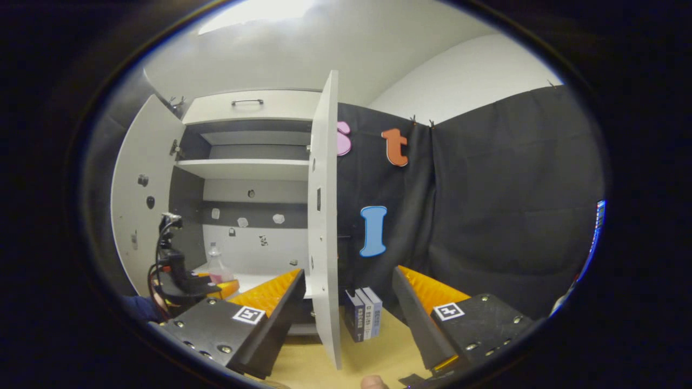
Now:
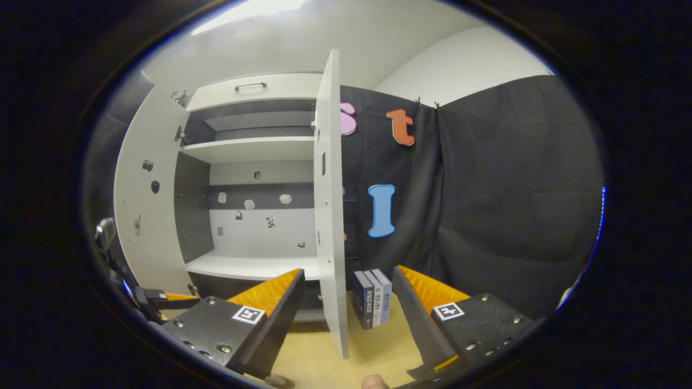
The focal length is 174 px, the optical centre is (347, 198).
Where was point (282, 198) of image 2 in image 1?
[275, 217]
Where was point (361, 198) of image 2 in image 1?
[353, 219]
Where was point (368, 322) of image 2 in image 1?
[360, 336]
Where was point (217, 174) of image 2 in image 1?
[211, 189]
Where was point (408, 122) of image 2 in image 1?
[403, 142]
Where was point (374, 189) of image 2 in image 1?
[367, 211]
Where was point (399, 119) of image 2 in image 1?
[393, 139]
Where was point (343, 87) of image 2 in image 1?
[340, 105]
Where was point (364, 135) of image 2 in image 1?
[358, 156]
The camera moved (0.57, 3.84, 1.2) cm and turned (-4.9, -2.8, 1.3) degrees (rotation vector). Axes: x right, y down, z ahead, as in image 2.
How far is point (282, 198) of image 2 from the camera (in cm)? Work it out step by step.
In image 1: (275, 217)
Lens distortion: small
Corrected for the turn = (275, 217) rotated by (4.9, 2.8, -1.3) degrees = (285, 203)
Disparity in y = 203 - 198 = 5 px, too small to triangulate
Estimated depth: about 71.9 cm
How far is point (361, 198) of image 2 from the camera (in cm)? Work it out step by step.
In image 1: (353, 219)
Lens distortion: small
Corrected for the turn = (353, 219) rotated by (4.9, 2.8, -1.3) degrees = (362, 204)
Disparity in y = 204 - 198 = 6 px, too small to triangulate
Estimated depth: about 83.6 cm
